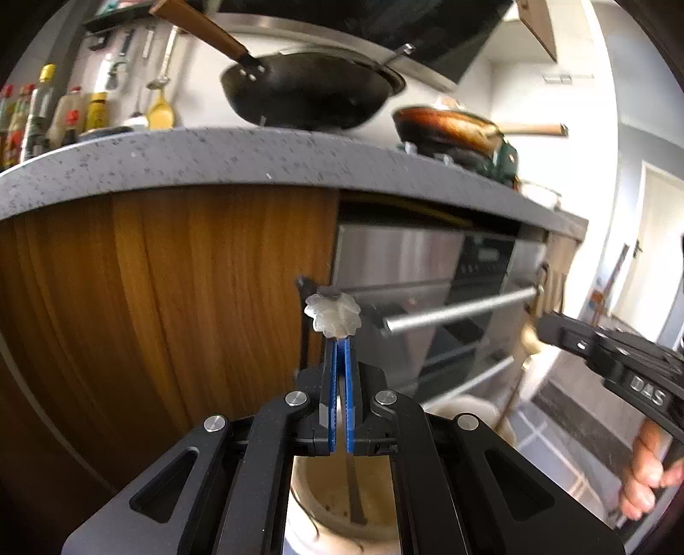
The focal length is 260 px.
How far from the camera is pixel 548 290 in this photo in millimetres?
678

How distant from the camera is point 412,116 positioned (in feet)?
1.757

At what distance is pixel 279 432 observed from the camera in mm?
63

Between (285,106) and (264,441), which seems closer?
(264,441)

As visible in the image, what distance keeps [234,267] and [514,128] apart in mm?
605

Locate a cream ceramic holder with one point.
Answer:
(342, 500)

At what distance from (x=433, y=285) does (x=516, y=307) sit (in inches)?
14.51

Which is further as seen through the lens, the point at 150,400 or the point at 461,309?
the point at 461,309

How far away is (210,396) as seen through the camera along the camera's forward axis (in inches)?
10.82

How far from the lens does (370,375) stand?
0.308 ft

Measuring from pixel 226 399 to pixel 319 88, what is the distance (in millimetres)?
470

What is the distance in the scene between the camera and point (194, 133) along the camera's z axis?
0.469 feet

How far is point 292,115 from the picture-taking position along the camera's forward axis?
0.386m

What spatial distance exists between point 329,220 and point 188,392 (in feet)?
0.856

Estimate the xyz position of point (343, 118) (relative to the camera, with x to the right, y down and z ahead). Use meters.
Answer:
(0.002, -0.296, 0.411)

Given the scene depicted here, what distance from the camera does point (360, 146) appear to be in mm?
203

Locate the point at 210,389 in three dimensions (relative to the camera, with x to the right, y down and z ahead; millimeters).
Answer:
(-159, 130, 270)
